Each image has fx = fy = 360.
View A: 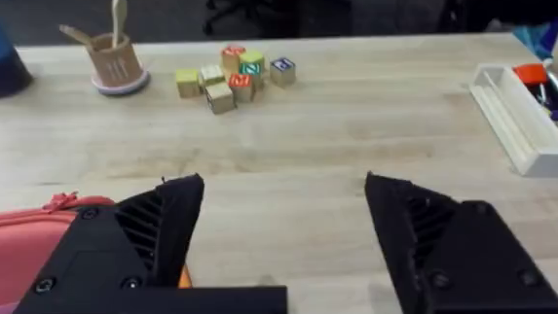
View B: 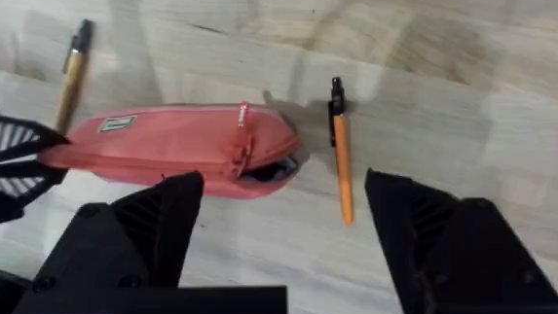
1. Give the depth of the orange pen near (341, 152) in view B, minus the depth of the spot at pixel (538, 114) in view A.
-4.8 inches
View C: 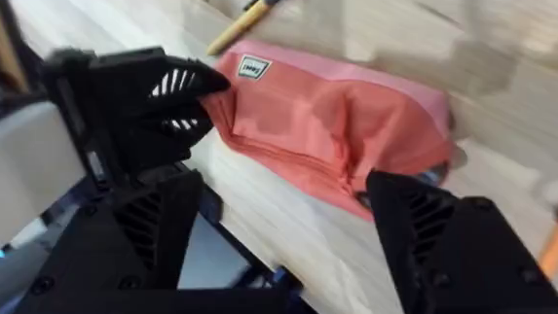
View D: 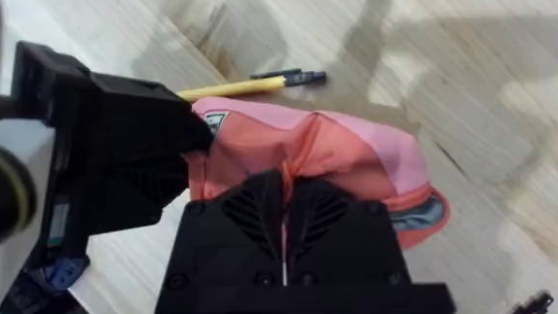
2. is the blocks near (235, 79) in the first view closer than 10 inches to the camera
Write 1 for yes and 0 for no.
0
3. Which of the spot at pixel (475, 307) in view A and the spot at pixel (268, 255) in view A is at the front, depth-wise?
The spot at pixel (475, 307) in view A
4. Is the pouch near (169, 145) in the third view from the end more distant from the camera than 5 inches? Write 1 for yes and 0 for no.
1
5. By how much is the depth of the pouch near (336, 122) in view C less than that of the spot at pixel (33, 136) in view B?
2.3 inches
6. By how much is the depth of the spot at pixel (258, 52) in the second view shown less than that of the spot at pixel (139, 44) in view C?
6.2 inches
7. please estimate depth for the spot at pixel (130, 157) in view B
About 11.4 inches
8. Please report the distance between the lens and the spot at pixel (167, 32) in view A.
About 96.5 inches
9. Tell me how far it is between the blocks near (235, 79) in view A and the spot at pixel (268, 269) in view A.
About 11.0 inches
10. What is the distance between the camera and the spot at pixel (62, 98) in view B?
About 15.0 inches
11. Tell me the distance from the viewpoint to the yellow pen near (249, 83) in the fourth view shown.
About 11.7 inches
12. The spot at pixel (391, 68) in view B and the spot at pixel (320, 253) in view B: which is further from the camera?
The spot at pixel (320, 253) in view B
